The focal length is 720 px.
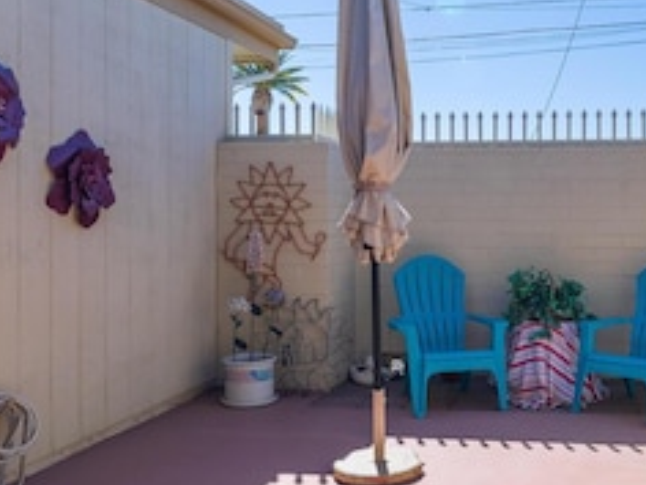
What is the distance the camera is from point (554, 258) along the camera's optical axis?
17.5 feet

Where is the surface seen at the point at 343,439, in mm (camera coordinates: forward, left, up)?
(4278, -169, -1122)

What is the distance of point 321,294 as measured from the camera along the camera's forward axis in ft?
17.8

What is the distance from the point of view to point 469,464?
146 inches

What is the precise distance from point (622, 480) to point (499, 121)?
3.10 metres

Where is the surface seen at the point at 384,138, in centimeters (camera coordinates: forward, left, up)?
(361, -34, 52)

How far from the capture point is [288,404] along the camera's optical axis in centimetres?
516

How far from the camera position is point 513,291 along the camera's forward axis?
207 inches

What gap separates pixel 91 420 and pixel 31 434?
0.70 m

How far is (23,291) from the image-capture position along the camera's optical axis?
4.09m

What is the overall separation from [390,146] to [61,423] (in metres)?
2.30

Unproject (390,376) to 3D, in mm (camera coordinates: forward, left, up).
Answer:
(5569, -563, -1012)

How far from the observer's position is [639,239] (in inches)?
201

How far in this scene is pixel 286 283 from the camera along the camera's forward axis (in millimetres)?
5525

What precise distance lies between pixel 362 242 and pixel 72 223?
1620mm

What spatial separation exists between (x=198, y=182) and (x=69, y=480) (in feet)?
7.39

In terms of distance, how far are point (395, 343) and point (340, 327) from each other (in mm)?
531

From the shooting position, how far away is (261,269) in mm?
5527
